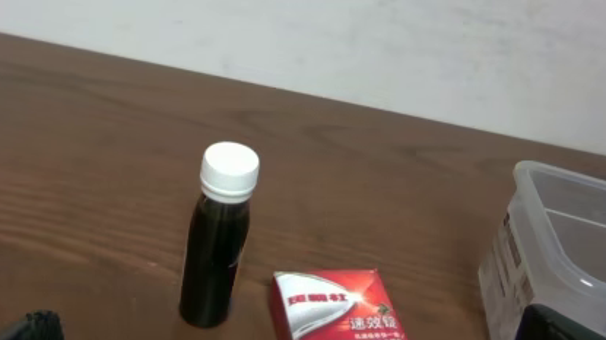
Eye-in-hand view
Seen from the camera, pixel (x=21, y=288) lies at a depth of 28.0 cm.
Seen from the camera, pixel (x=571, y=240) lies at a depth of 35.0 cm.
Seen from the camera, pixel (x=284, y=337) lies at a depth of 27.8 cm.
